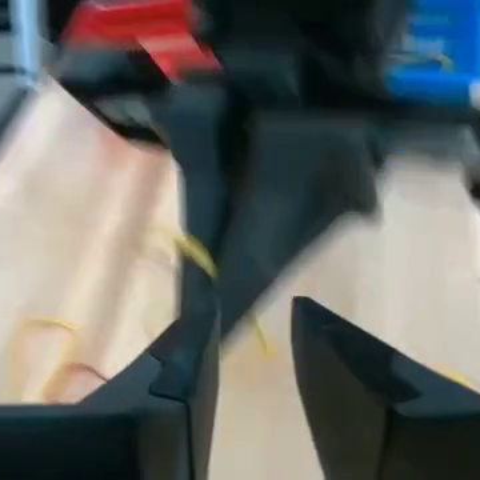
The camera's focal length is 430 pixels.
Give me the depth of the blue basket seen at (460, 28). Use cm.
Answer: Around 35.5 cm
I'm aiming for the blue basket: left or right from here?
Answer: Right
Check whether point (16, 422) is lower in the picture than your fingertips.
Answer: Yes
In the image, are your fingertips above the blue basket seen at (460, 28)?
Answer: No
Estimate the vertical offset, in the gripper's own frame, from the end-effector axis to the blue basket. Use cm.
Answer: 9.6 cm up
